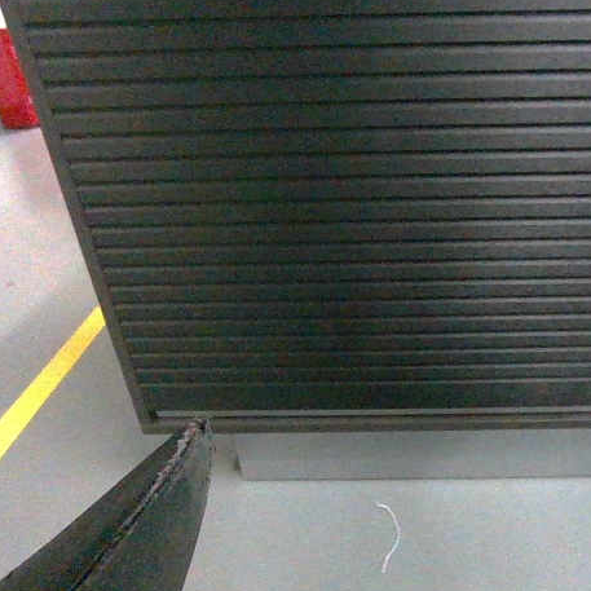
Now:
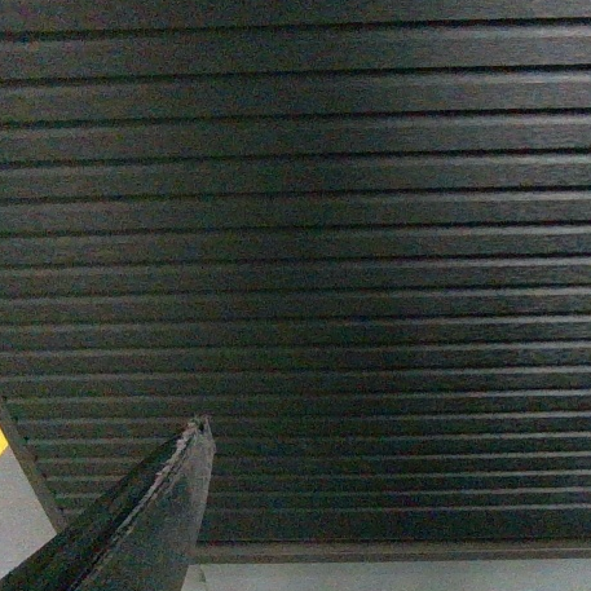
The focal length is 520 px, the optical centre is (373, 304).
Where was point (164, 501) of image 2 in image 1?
on the gripper
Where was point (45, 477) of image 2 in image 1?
[135, 368]
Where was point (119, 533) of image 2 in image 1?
on the gripper
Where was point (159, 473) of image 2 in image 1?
on the gripper
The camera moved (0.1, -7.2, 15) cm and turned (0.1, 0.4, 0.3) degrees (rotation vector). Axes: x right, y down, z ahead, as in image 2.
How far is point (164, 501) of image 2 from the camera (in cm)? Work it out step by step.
In image 1: it moves with the camera, so can't triangulate
Estimated depth ≈ 7.6 cm
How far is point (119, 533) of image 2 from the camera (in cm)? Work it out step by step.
In image 1: it moves with the camera, so can't triangulate
Estimated depth ≈ 7.0 cm
